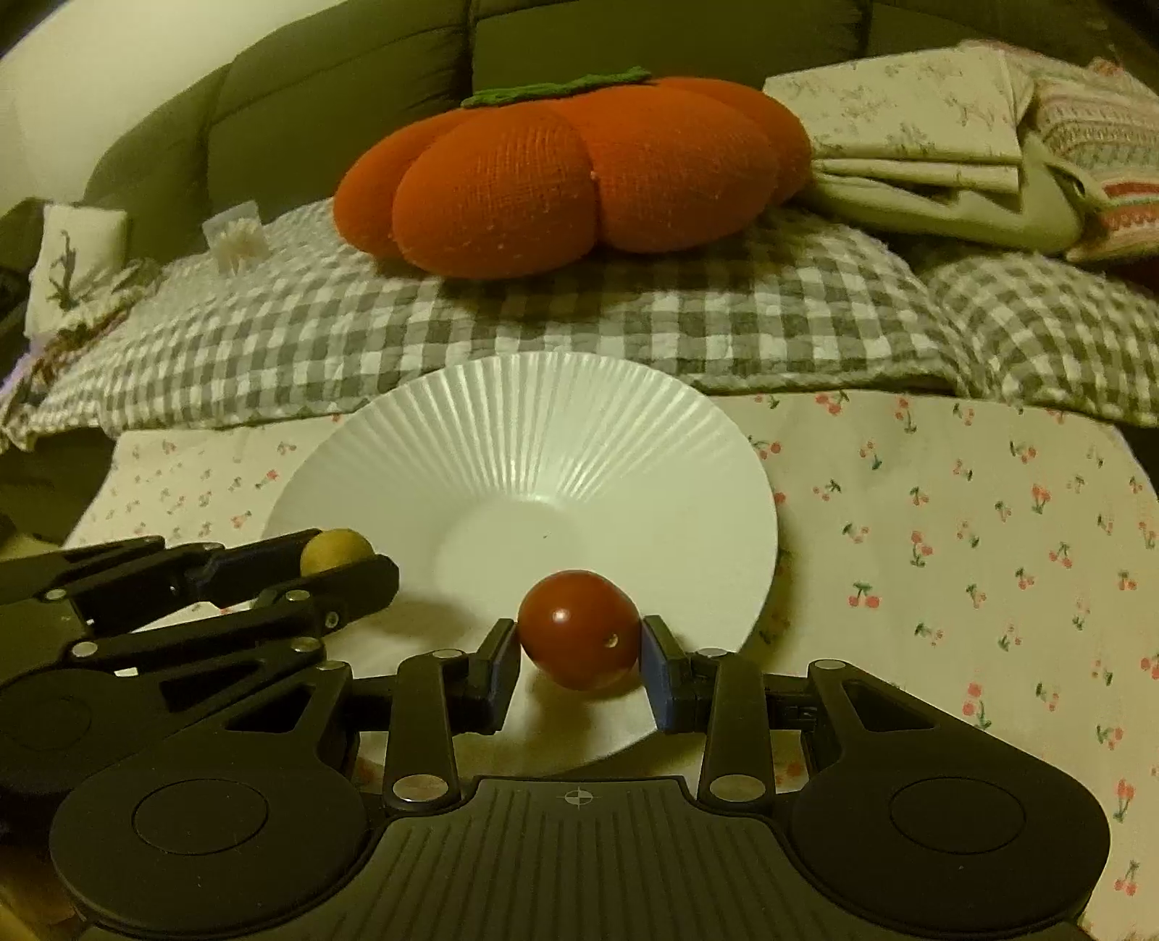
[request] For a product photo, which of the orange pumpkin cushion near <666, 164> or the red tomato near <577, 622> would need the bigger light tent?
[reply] the orange pumpkin cushion
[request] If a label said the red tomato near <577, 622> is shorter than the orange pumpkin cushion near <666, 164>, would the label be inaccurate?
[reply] no
